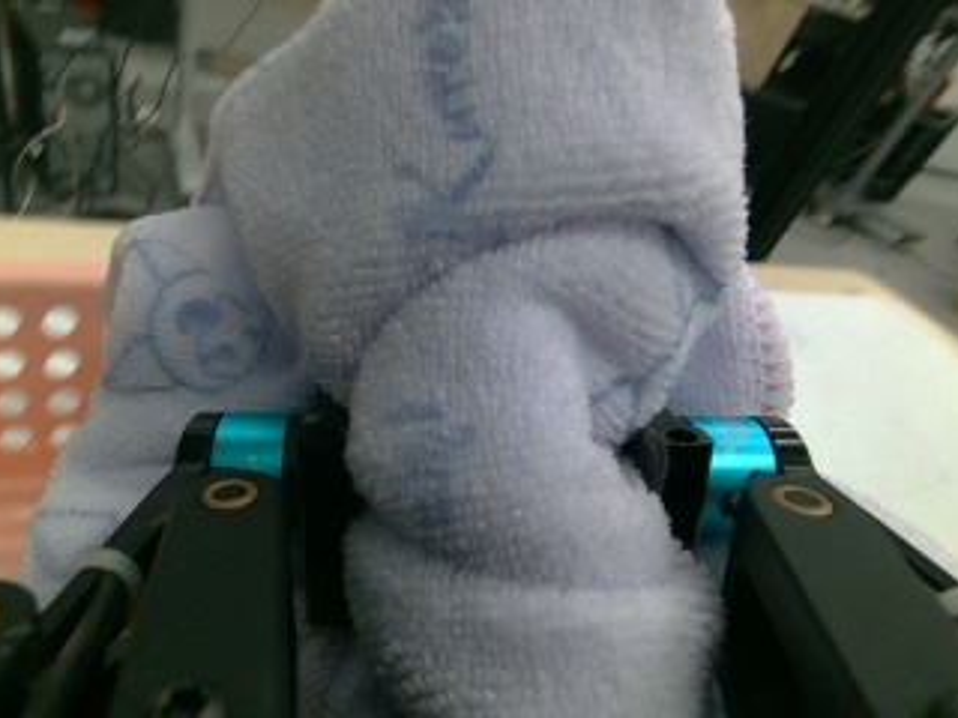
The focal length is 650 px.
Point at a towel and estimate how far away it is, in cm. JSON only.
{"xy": [450, 252], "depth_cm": 7.2}
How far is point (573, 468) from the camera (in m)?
0.068
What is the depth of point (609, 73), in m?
0.069
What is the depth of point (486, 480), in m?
0.067
